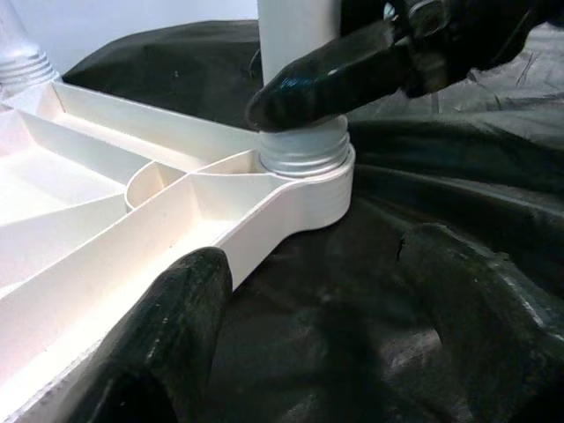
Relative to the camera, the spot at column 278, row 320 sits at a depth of 6 inches.
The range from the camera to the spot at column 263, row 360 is 5 inches.
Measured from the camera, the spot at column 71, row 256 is 6 inches away.
